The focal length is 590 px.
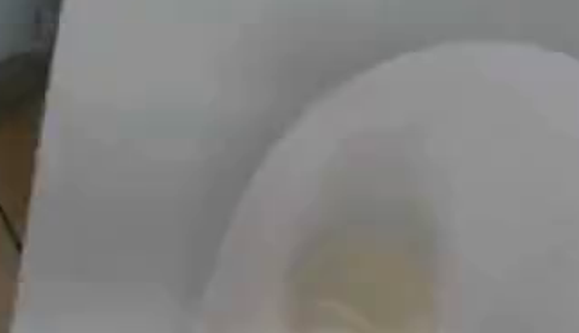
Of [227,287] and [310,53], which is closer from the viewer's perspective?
[227,287]

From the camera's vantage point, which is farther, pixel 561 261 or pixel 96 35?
pixel 561 261

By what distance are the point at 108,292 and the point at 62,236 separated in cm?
3.4

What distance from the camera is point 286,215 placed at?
0.952 feet

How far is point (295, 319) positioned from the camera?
0.29 meters

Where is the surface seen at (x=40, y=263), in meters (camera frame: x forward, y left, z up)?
(0.274, 0.118, -0.046)

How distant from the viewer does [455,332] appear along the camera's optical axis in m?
0.31

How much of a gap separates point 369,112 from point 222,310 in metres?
0.12

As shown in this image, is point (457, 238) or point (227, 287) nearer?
point (227, 287)

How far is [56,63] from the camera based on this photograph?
0.29 metres

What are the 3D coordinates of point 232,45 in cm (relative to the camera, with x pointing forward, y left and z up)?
(30.5, 2.9, 6.0)

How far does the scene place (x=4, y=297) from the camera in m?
0.92

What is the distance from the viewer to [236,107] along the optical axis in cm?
30.2

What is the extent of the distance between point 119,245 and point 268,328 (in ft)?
0.27

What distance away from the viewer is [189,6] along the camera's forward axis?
30.3 centimetres

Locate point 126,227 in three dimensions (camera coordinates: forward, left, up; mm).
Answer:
(284, 79, -30)

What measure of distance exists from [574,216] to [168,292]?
22.9 cm

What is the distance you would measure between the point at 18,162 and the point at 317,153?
2.591 feet

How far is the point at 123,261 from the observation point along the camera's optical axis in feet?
0.92

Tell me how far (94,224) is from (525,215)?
0.23 metres

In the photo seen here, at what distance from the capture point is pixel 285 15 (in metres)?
0.31
